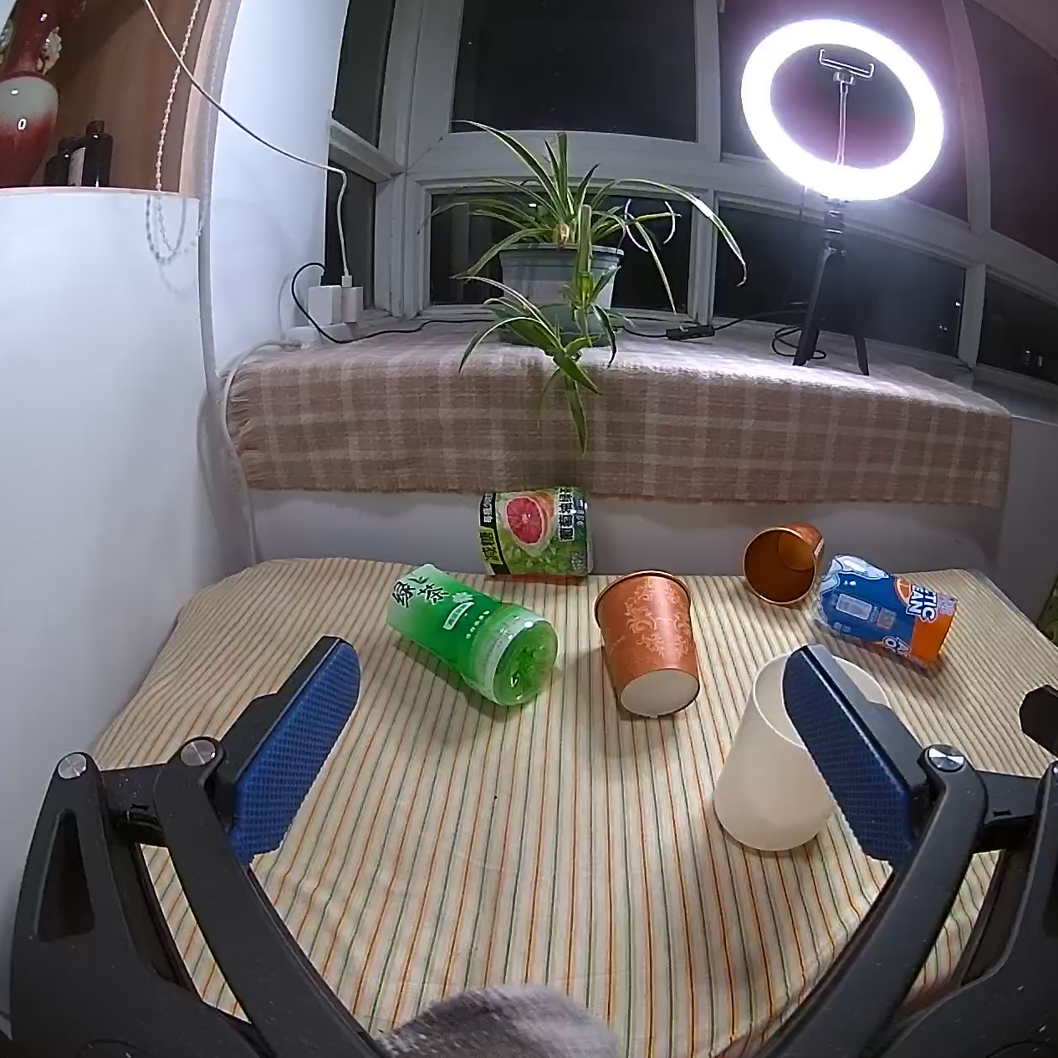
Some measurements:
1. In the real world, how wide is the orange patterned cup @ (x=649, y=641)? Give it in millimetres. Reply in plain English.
To grasp the orange patterned cup @ (x=649, y=641), the gripper must open about 60mm.
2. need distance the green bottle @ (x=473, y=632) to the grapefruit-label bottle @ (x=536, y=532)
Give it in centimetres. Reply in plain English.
The 3D distance between the green bottle @ (x=473, y=632) and the grapefruit-label bottle @ (x=536, y=532) comes to 14.4cm.
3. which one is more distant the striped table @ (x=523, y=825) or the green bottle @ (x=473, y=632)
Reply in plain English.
Between the green bottle @ (x=473, y=632) and the striped table @ (x=523, y=825), the one that lies farther from the camera is the green bottle.
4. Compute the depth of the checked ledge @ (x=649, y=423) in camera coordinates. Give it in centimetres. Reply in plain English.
From the lens, the checked ledge @ (x=649, y=423) is about 46.6cm away.
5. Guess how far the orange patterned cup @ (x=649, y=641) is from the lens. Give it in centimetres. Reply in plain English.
Seen from the camera, the orange patterned cup @ (x=649, y=641) lies at a depth of 30.8cm.
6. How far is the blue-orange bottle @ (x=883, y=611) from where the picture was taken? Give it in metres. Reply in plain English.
The distance from the camera to the blue-orange bottle @ (x=883, y=611) is 0.348m.
